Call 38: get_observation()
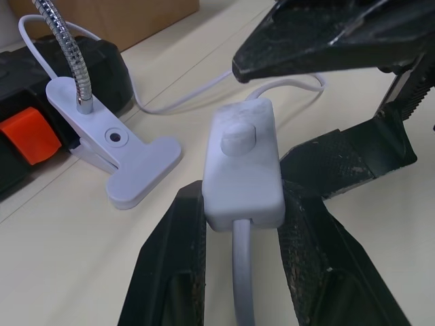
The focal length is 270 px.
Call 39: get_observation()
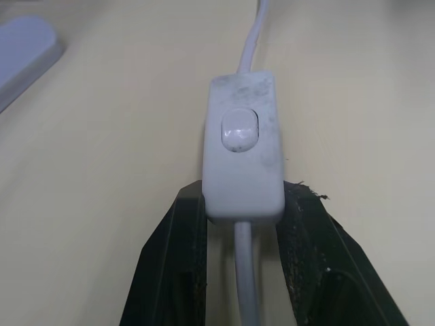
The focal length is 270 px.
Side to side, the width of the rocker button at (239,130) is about 0.012 m.
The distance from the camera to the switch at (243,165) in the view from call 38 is 0.089 m.
